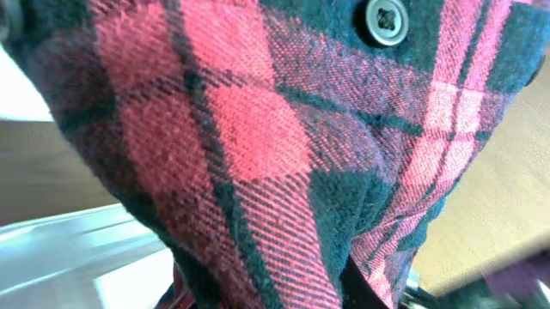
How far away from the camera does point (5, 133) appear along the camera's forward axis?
0.451 m

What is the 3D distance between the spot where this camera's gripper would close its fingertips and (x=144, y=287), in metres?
0.422

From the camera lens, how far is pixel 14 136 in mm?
456

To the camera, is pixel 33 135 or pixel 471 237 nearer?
pixel 33 135

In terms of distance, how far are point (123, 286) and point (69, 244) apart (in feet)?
0.331

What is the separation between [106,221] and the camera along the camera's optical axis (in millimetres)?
461

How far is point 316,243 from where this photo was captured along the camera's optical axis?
63 mm

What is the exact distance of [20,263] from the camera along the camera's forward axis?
0.359m

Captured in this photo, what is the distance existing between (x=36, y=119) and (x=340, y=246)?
0.629 meters

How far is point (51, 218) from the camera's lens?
1.355ft

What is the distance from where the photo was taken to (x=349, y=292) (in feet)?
0.200

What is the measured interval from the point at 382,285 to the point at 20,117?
621 millimetres

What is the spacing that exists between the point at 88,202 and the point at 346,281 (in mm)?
521

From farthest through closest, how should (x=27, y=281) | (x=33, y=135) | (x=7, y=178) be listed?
(x=33, y=135)
(x=7, y=178)
(x=27, y=281)

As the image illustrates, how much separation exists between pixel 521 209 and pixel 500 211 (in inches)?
1.95

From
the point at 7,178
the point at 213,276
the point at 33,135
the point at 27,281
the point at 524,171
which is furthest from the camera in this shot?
the point at 524,171

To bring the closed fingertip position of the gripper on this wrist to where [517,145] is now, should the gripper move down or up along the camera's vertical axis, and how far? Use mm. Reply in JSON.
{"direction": "up", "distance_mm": 62}

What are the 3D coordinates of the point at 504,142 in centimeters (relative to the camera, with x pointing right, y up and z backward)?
(68.3, 3.9, -82.6)

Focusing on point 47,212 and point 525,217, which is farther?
point 525,217

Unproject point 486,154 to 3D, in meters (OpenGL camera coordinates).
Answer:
(0.648, 0.003, -0.851)

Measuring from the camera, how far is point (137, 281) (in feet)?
1.386

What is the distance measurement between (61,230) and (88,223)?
0.121 feet

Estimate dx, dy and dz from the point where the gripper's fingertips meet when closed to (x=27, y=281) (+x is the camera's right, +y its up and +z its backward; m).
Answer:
(-0.315, -0.127, -0.256)

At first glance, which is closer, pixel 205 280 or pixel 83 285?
pixel 205 280

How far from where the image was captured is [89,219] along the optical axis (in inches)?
17.55

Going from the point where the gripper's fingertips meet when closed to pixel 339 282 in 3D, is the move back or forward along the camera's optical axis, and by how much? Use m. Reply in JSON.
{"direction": "back", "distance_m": 0.030}

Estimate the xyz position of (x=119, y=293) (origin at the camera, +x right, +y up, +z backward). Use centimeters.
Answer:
(-22.6, -20.0, -39.7)
